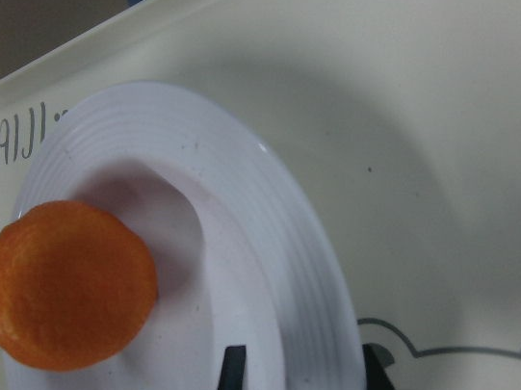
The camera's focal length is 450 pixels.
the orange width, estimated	6.8 cm
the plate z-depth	16.8 cm
